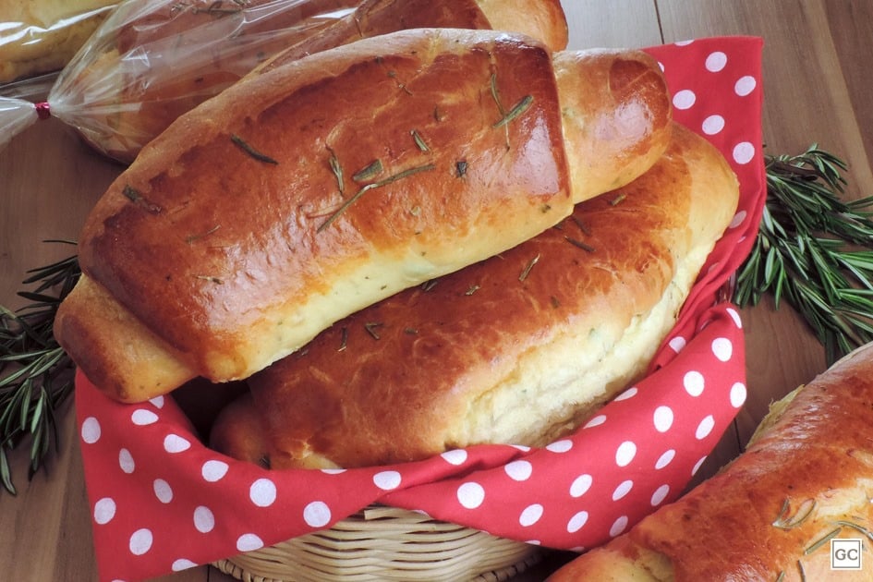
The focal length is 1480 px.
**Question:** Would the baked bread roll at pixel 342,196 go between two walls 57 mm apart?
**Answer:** no

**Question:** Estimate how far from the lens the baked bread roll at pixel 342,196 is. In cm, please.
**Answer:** 53.9 cm, roughly.

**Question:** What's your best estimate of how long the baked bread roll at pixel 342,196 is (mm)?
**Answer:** I'd put the baked bread roll at pixel 342,196 at 240 mm.

